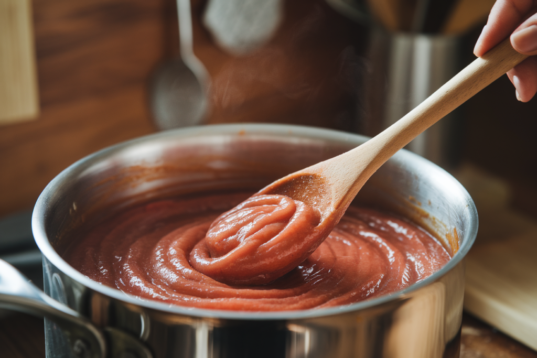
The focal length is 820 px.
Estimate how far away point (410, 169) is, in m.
0.430
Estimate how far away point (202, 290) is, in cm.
36.7
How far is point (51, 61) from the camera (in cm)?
58.5
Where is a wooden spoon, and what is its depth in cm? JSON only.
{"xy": [374, 152], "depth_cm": 39.1}
